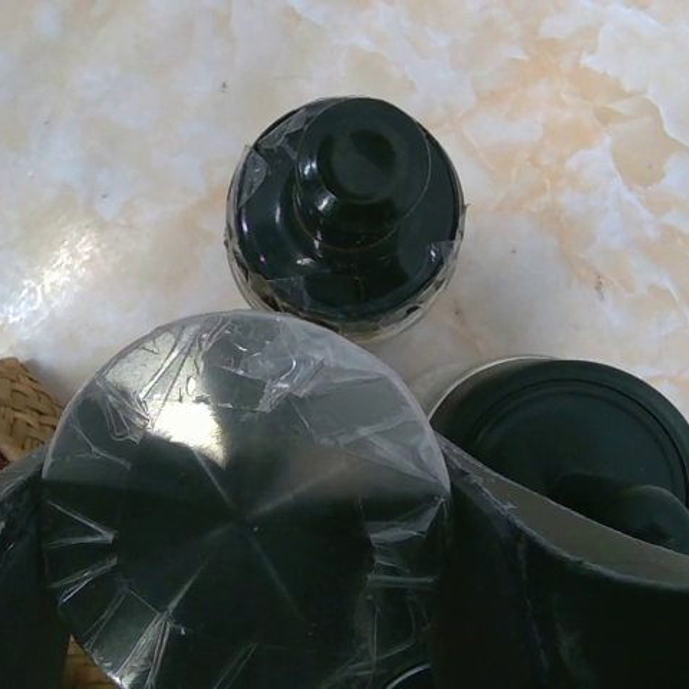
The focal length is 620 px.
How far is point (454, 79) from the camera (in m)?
0.26
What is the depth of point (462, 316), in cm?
25.1
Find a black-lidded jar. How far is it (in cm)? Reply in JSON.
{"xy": [345, 190], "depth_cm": 11.6}
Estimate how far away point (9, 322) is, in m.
0.27
